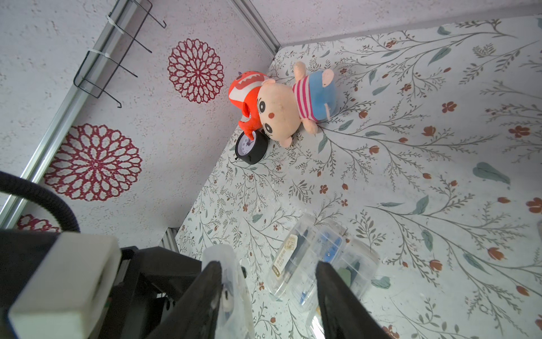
Prompt: Camera distance of point 472,293 in centimeters?
Response: 20.1 centimeters

Prompt: Would point 458,133 be more than 50 centimeters from the camera in this shot? Write 1 for yes and 0 for no.
Response: 0

Prompt: how far away is point 153,223 from point 458,133
(Unit: centimeters)
Response: 82.0 centimeters

Prompt: What's the depth of point 153,223 in this frame in centimeters?
Response: 67.2 centimeters

Prompt: between point 353,227 and point 66,19 which is further from camera
Response: Point 66,19

Prompt: Which is nearer to the camera, would you say: point 482,143 or point 137,217?
Response: Point 482,143

Prompt: Point 66,19 and point 353,227: distance in centimeters?
Response: 69.7 centimeters

